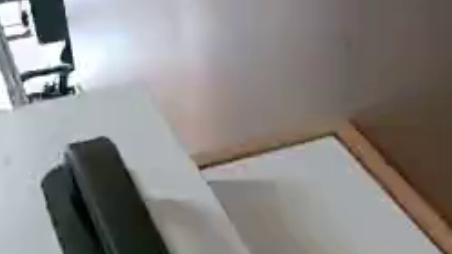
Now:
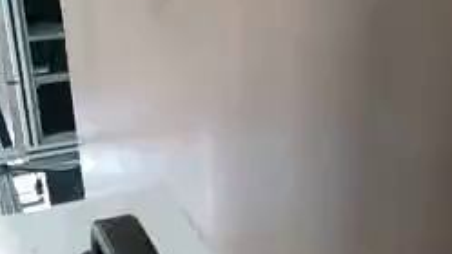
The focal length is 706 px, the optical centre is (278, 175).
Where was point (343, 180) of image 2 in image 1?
out of view
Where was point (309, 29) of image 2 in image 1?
out of view
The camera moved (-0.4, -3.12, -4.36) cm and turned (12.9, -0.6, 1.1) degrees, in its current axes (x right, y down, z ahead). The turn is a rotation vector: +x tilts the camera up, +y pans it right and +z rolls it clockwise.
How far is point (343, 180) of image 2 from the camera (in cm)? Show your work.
Match in image 1: out of view, so can't triangulate
Depth ≈ 40.7 cm
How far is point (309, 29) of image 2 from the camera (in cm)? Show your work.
Match in image 1: out of view, so can't triangulate
Depth ≈ 41.1 cm
